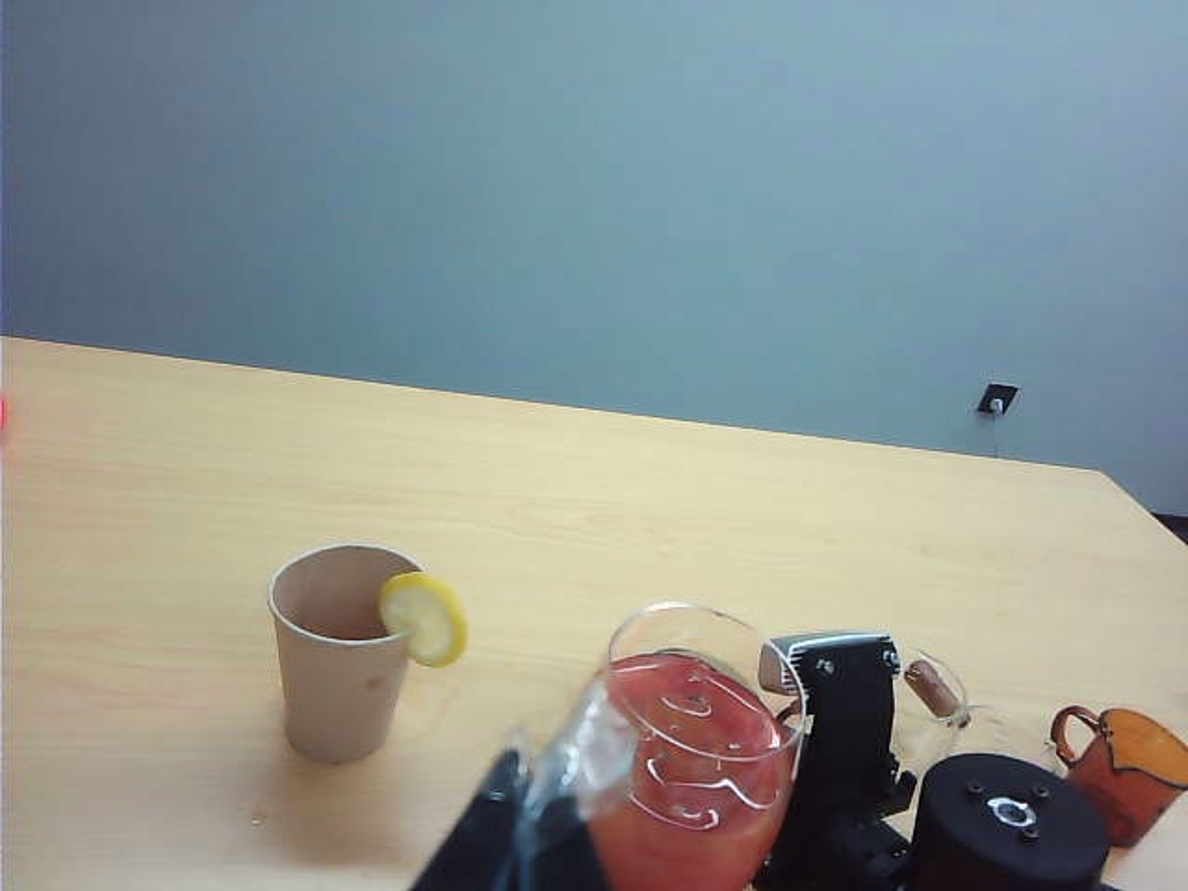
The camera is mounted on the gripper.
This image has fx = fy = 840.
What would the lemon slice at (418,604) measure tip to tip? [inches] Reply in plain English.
The true length of the lemon slice at (418,604), not its pixel size, is 1.9 in.

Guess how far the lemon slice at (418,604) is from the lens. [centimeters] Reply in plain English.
The estimated depth of the lemon slice at (418,604) from the camera is 39.5 cm.

